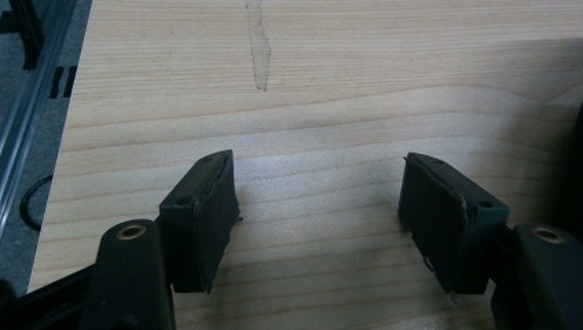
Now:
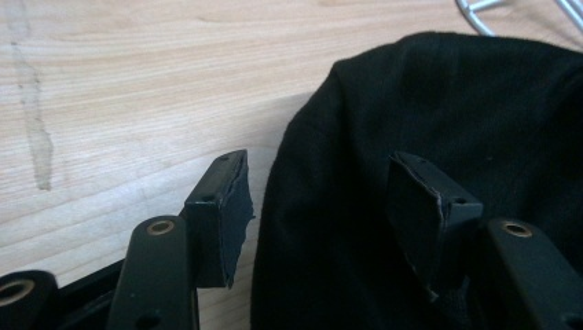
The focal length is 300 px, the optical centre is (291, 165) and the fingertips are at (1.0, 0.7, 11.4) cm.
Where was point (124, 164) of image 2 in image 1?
[341, 79]
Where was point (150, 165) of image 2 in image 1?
[369, 86]
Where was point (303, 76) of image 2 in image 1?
[554, 19]
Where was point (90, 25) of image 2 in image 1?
out of view
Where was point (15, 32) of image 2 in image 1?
out of view
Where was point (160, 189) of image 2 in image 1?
[380, 113]
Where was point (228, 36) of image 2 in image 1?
out of view
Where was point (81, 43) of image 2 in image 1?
out of view
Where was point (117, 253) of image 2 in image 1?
[330, 170]
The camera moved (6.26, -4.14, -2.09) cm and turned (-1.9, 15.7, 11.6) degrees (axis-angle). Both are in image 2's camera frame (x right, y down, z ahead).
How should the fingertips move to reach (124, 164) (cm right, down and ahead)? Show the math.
Same point in image 1: (341, 79)
Lens distortion: small
With the camera's turn undone = (341, 79) rotated by (1.9, -15.7, -11.6) degrees = (239, 68)
Parallax in x = 239 - 124 = 115 px
Pixels from centre = 239 - 291 = -52 px
Depth = (focal length * move right - pixels from centre * move ahead) / parallax = (300 * 6.26 - (-52) * (-2.09)) / 115 = (1878 - 108.68) / 115 = 1769.32 / 115 = 15.4 cm
Right of the camera = (x - centre x) * depth / focal length = (124 - 291) * 15.4 / 300 = -8.6 cm
Down from the camera = (y - centre y) * depth / focal length = (164 - 165) * 15.4 / 300 = -0.1 cm
From the fingertips = (right, down, depth) - fingertips = (-8.6, -0.1, 15.4) - (1.0, 0.7, 11.4) = (-9.6, -0.8, 4.0) cm
Between the fingers? no
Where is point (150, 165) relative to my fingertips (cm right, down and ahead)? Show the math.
Same point in image 1: (369, 86)
Lens distortion: small
With the camera's turn undone = (369, 86) rotated by (1.9, -15.7, -11.6) degrees = (268, 72)
Parallax in x = 268 - 150 = 118 px
Pixels from centre = 268 - 291 = -23 px
Depth = (focal length * move right - pixels from centre * move ahead) / parallax = (300 * 6.26 - (-23) * (-2.09)) / 118 = (1878 - 48.07) / 118 = 1829.93 / 118 = 15.5 cm
Right of the camera = (x - centre x) * depth / focal length = (150 - 291) * 15.5 / 300 = -7.3 cm
Down from the camera = (y - centre y) * depth / focal length = (165 - 165) * 15.5 / 300 = 0.0 cm
From the fingertips = (right, down, depth) - fingertips = (-7.3, 0.0, 15.5) - (1.0, 0.7, 11.4) = (-8.3, -0.7, 4.1) cm
Between the fingers? no
